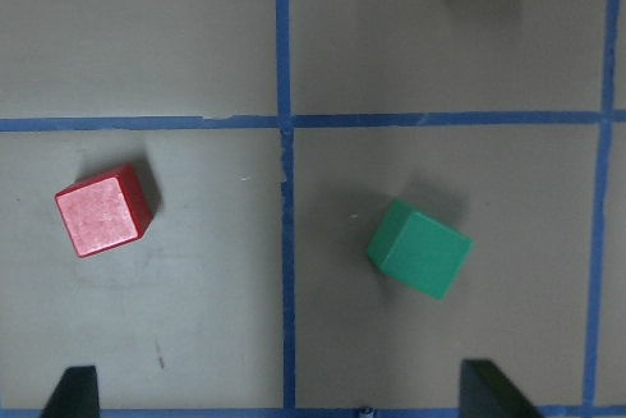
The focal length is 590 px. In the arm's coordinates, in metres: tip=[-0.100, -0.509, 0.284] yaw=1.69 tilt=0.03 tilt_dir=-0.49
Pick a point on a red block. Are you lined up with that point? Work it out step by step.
Red block: at (104, 209)
Spot straight below the gripper: (252, 185)
Offset right in the picture ≈ -0.104 m
Offset up in the picture ≈ -0.007 m
Picture right, in the arm's axes = (cos(yaw), sin(yaw)) = (cos(1.69), sin(1.69)) = (-0.119, 0.993)
Picture up, in the arm's axes = (-sin(yaw), cos(yaw)) = (-0.993, -0.119)
Move = offset right * picture right + offset up * picture up = -0.104 * (-0.119, 0.993) + (-0.007) * (-0.993, -0.119) = (0.019, -0.102) m
New position = tip + move = (-0.100, -0.509) + (0.019, -0.102) = (-0.081, -0.611) m
Distance to move = sqrt(0.019^2 + (-0.102)^2) = 0.104 m
Lined up (within 0.02 m)? 0.104 >= 0.02, so no
